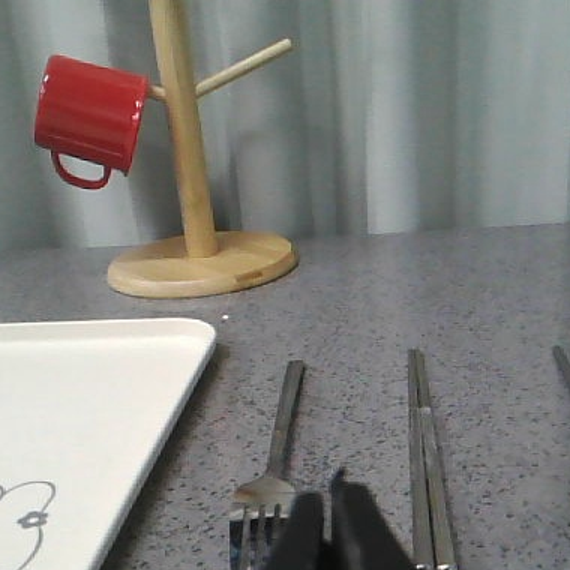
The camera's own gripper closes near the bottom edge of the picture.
If the hand keeps moving straight where it points, how far until the fingertips are level with the silver fork? Round it. Answer: 0.14 m
Horizontally speaking, is the silver fork right of the tool tip? Answer: nope
